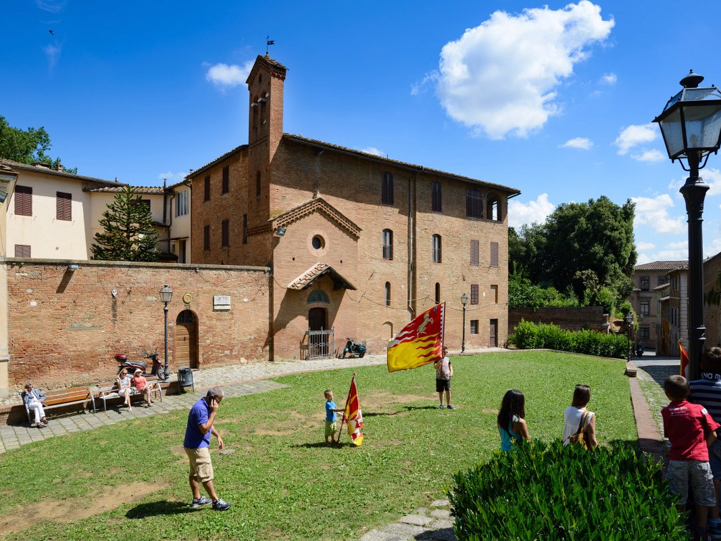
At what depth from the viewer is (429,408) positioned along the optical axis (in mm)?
11979

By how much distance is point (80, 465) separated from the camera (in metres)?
8.35

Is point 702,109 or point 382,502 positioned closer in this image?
point 702,109

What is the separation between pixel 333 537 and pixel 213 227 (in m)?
24.4

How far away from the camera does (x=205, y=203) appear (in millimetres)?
28527

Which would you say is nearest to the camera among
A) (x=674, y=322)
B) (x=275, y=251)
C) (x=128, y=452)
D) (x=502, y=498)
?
(x=502, y=498)

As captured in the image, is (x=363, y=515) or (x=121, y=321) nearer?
(x=363, y=515)

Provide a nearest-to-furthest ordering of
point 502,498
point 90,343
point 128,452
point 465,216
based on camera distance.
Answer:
1. point 502,498
2. point 128,452
3. point 90,343
4. point 465,216

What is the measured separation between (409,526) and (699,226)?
474 cm

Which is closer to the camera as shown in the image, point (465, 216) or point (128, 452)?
point (128, 452)

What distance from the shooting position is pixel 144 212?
2736 cm

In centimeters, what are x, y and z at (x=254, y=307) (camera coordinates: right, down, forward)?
(-484, 169, 2106)

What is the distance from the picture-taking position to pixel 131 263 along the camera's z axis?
17742 millimetres

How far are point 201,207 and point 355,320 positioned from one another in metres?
12.5

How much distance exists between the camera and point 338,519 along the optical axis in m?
5.86

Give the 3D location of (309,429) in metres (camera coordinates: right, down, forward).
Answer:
(-1.15, 3.57, 10.31)

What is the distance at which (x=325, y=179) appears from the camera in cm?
2448

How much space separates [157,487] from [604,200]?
46.7 metres

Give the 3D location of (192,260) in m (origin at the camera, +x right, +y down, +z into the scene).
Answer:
(-10.88, -0.64, 30.01)

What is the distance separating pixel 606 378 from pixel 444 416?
9509 mm

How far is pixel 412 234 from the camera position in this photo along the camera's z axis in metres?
28.4

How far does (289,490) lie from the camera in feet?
22.5

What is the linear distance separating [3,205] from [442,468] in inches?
596
